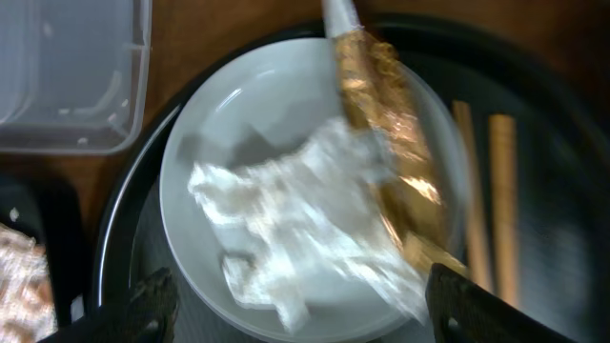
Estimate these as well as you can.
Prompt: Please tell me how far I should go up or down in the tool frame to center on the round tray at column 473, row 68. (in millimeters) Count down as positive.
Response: -45

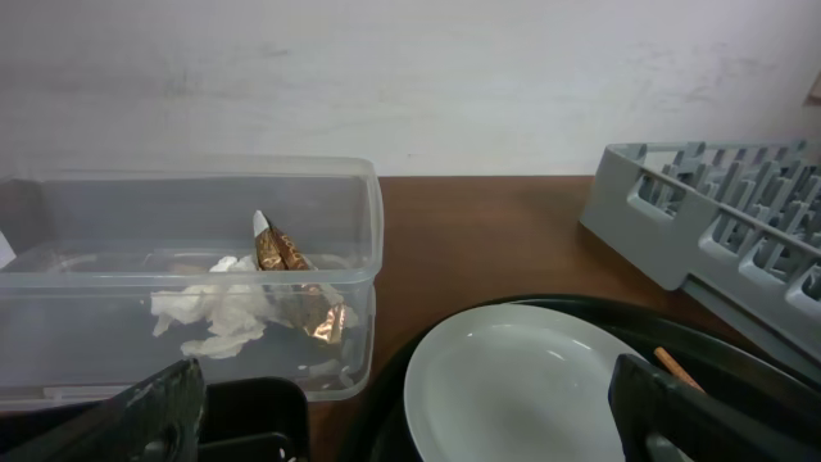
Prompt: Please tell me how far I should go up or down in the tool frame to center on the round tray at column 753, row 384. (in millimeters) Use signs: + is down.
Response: +172

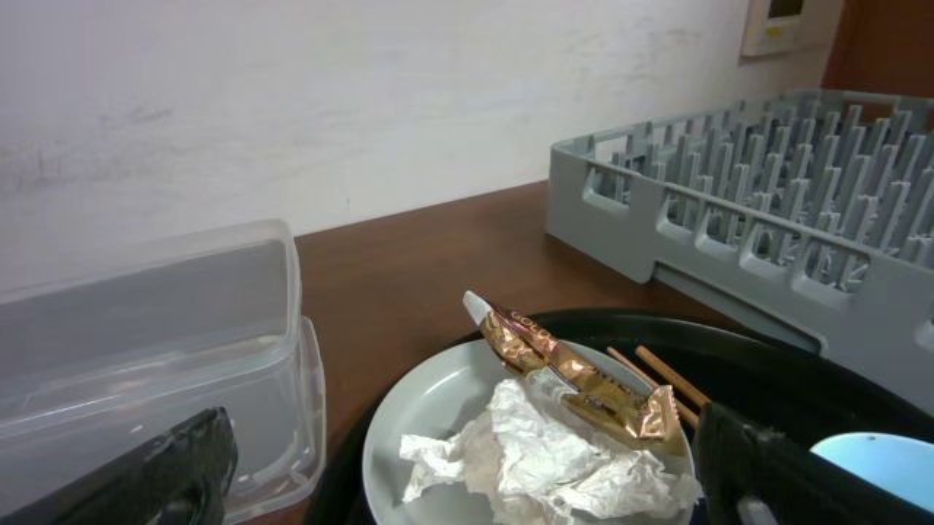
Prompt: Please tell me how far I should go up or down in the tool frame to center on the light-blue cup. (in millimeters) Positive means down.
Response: +82

